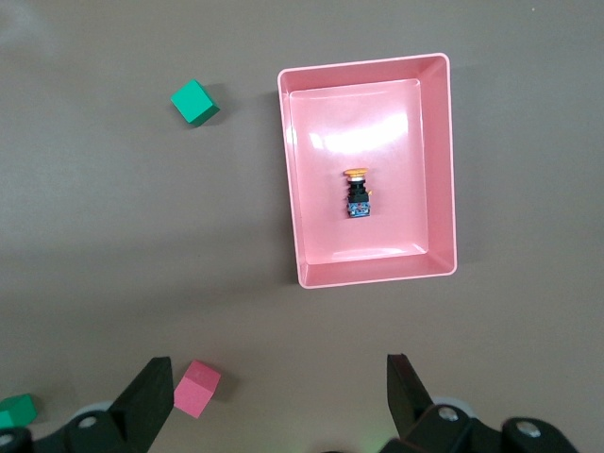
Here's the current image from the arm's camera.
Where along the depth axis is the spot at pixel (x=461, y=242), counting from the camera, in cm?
around 64.5cm
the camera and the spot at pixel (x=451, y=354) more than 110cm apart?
no
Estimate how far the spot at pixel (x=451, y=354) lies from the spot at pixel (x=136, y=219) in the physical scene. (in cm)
around 63.0cm
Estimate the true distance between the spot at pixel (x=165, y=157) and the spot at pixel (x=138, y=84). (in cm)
around 12.6cm
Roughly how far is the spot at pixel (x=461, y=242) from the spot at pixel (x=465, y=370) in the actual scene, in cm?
around 25.0cm
